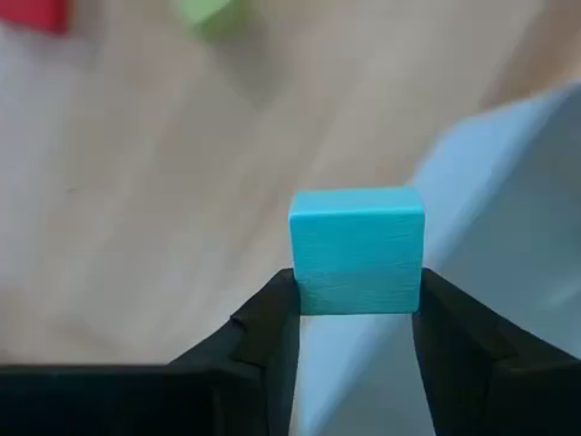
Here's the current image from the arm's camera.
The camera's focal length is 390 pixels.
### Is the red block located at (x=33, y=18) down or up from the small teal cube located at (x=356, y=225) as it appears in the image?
Up

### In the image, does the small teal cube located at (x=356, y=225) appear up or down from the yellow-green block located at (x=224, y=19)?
Down

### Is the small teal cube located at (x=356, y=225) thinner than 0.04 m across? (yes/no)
Yes

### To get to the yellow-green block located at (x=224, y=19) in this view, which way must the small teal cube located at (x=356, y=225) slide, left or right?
Left

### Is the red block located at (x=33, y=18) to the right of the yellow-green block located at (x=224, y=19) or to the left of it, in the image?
Left

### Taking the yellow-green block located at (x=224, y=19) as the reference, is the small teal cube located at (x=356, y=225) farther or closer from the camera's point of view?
Closer

